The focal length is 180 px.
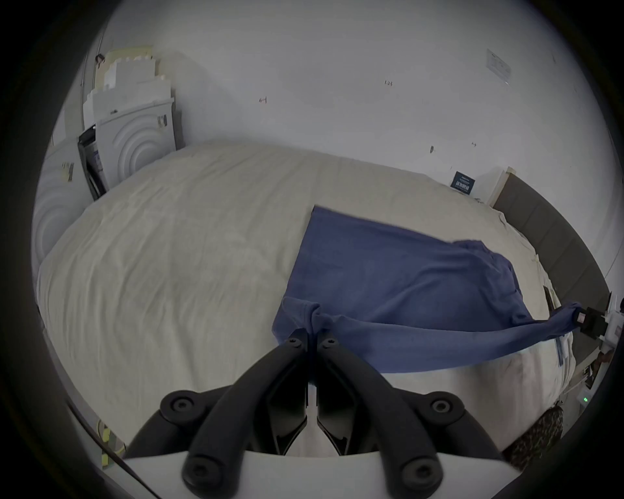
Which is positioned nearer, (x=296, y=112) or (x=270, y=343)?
(x=270, y=343)

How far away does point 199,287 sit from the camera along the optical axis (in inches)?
9.54

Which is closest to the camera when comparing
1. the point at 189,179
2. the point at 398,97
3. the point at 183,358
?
the point at 183,358

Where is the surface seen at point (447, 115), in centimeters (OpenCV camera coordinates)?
(74.7, -74.9, 65.0)

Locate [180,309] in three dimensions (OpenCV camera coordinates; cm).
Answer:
(-18.9, 8.5, 21.1)

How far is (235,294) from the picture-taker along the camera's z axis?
0.25m

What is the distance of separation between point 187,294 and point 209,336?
0.08 m

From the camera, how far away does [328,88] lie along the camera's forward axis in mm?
706

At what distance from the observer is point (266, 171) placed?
57.3 centimetres

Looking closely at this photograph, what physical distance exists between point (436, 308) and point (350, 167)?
66.3 cm

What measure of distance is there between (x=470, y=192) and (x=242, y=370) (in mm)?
1463

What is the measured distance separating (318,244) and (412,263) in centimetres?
18.6

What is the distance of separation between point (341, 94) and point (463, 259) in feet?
3.06

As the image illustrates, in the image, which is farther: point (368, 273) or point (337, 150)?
point (337, 150)

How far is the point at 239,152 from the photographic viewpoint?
2.396 feet

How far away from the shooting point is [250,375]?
6.1cm

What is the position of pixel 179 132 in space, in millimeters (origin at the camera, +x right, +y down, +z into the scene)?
(-943, -831, 899)

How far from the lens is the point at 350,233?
36.3cm

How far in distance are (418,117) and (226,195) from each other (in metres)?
1.02

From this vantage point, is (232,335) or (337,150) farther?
(337,150)

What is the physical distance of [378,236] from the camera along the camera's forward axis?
0.36 metres

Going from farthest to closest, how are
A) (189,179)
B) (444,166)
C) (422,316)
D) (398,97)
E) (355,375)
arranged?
(444,166)
(398,97)
(189,179)
(422,316)
(355,375)

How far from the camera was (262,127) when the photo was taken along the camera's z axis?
0.89m
